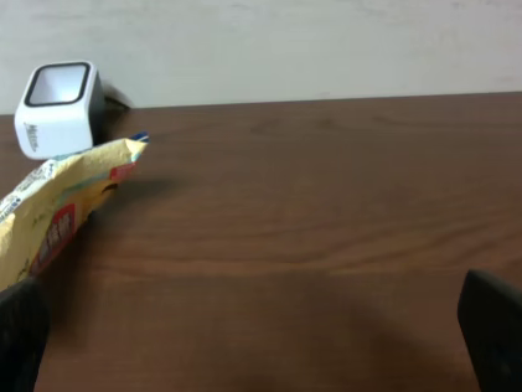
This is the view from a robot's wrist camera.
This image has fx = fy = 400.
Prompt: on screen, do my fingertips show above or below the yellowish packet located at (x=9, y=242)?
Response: The fingertips appear below the yellowish packet located at (x=9, y=242) in the 2D image.

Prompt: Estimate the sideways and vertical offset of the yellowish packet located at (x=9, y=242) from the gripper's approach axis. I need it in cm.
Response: Go 14.6 cm to the left and 7.2 cm down.

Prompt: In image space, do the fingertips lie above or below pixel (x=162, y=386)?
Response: The fingertips appear above pixel (x=162, y=386) in the image.

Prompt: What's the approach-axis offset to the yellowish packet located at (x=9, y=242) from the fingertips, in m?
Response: 0.130 m along the approach axis.

